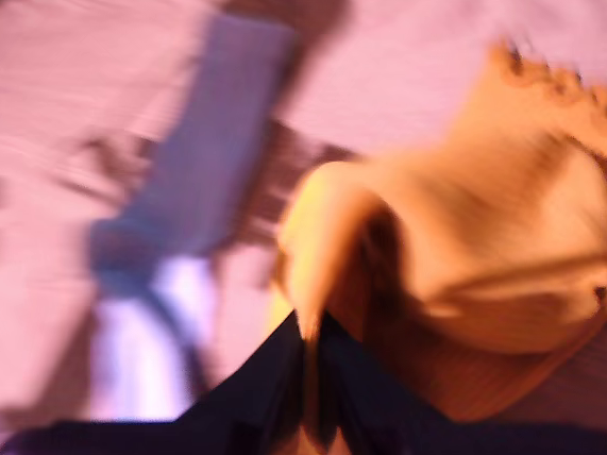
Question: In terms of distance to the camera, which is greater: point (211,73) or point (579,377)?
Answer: Point (211,73)

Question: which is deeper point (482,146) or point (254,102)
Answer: Point (254,102)

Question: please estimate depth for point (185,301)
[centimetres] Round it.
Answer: Approx. 22 cm

